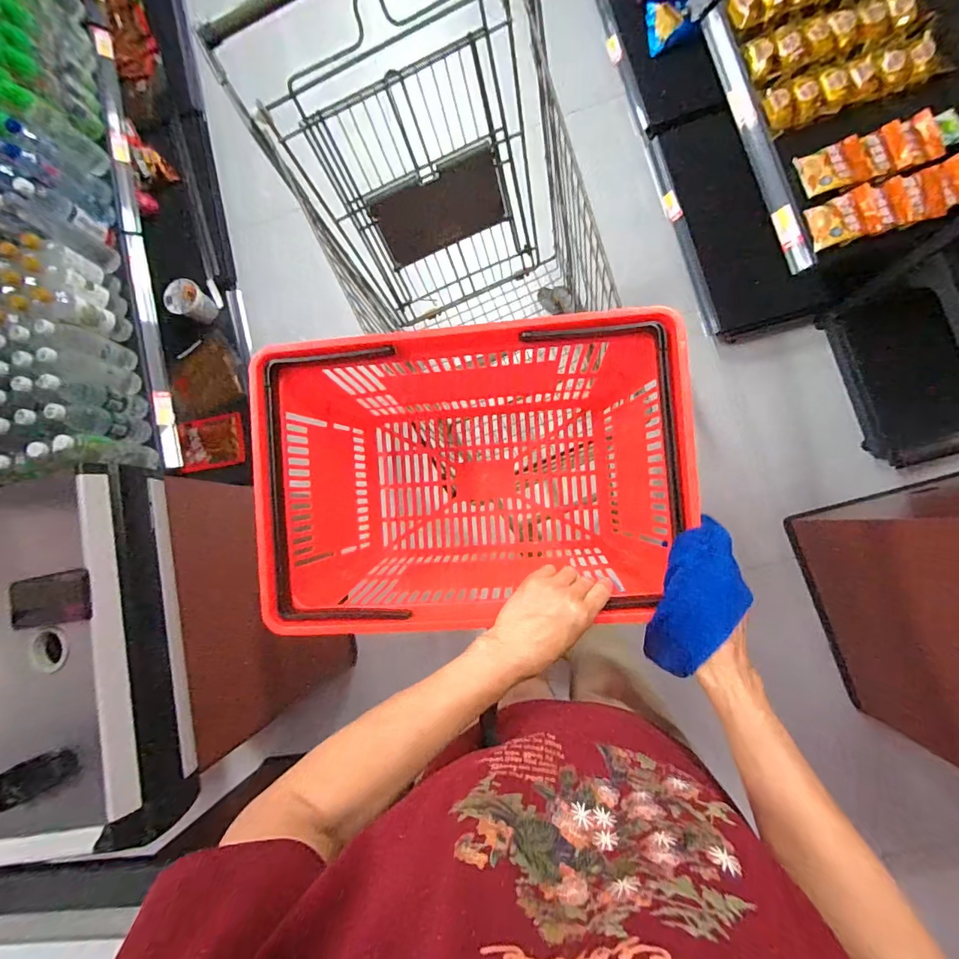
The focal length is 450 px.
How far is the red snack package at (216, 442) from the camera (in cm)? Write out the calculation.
Edges: (180, 448), (245, 436)
Actual size: about 21.0 cm
Apparent size = sqrt((245 - 180)^2 + (448 - 436)^2) = 66 px
Distance from the camera = focal length * actual size / apparent size = 450 * 21.0 / 66 = 143.2 cm
